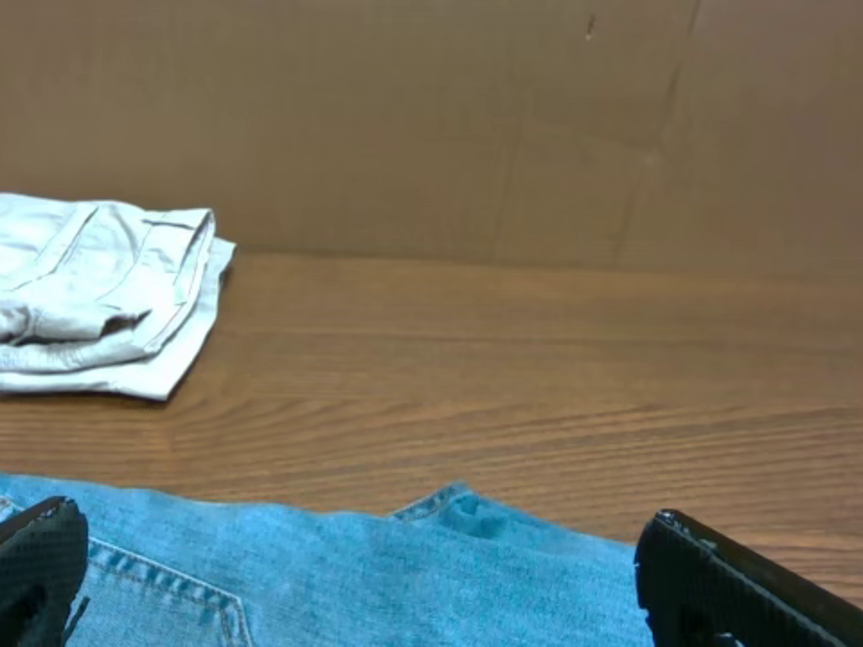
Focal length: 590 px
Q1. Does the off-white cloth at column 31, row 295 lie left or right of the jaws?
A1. Looks like left.

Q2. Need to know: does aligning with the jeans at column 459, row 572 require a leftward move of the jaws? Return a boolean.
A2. False

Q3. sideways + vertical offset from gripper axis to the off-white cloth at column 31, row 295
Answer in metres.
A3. The gripper should go 0.237 metres left and 0.090 metres down.

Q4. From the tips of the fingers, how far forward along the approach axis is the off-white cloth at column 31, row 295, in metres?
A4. Close to 0.307 metres.

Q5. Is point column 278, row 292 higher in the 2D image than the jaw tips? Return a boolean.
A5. True.

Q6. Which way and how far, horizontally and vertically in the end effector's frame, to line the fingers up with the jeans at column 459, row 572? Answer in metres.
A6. The alignment correction needed for the jeans at column 459, row 572 in the end effector's frame is 0.047 metres right and 0.166 metres down.

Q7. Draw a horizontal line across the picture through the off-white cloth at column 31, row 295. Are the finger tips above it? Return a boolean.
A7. False.

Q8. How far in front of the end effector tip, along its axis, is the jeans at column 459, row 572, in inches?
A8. 5.3 inches in the pointing direction.

